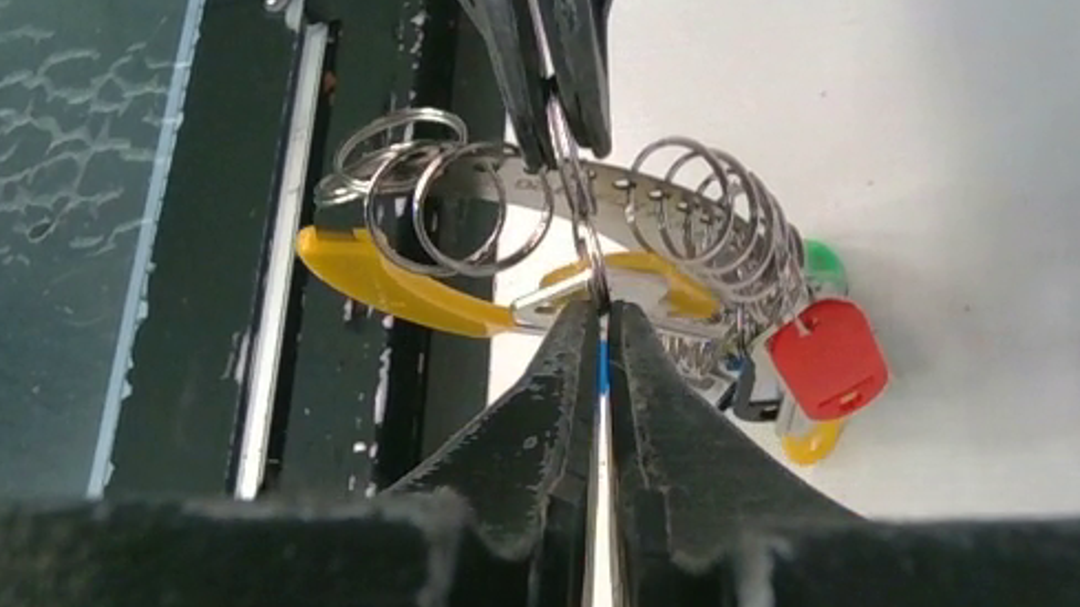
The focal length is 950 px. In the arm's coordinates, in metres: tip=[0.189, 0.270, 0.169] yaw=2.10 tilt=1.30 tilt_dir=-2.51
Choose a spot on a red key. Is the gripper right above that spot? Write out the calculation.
Red key: pixel (822, 349)
Going straight down, the gripper lands at: (789, 457)
Gap right in the picture: about 0.020 m
Gap up in the picture: about 0.018 m
Picture right, in the arm's axes = (cos(yaw), sin(yaw)) = (cos(2.10), sin(2.10)) = (-0.505, 0.863)
Picture up, in the arm's axes = (-sin(yaw), cos(yaw)) = (-0.863, -0.505)
Move = gap right * picture right + gap up * picture up = 0.020 * (-0.505, 0.863) + 0.018 * (-0.863, -0.505) = (-0.026, 0.008) m
Goal = tip + move = (0.189, 0.270) + (-0.026, 0.008) = (0.163, 0.278) m
Distance to move = sqrt((-0.026)^2 + 0.008^2) = 0.027 m
Lined up (within 0.02 m)? 0.027 >= 0.02, so no
